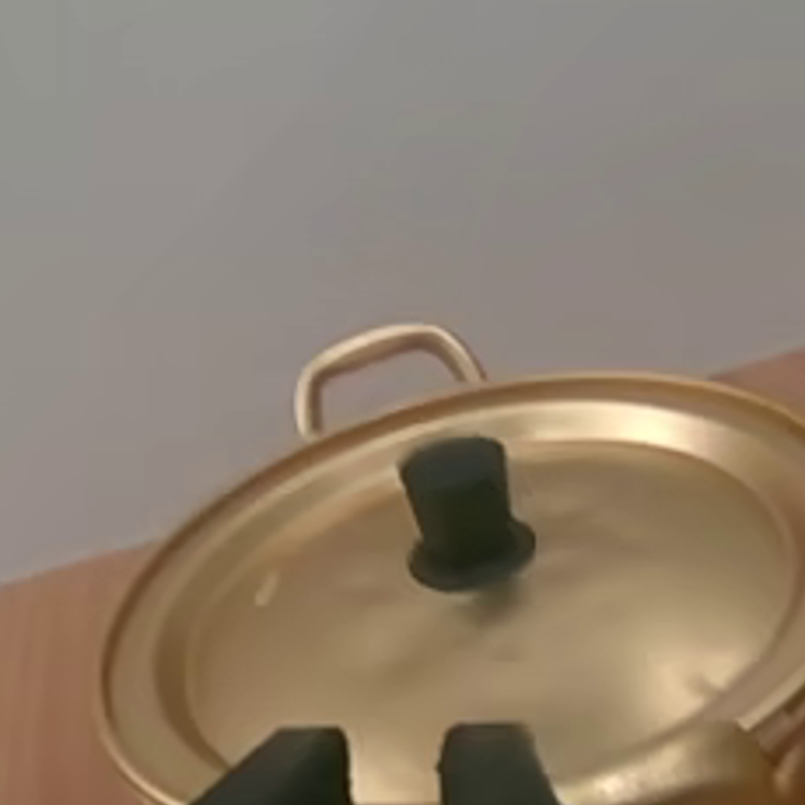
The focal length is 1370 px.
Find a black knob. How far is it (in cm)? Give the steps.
Position in the image: (460, 516)
Opposite edges: (458, 435), (474, 588)
Apparent span = √((474 − 458)² + (588 − 435)²) = 154 px
True span ≈ 3.2 cm
Depth = focal length × true span / apparent span = 1370 × 3.2 / 154 = 28.5 cm
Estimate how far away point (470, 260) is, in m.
0.482
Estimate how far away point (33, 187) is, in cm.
43.2
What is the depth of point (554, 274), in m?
0.494
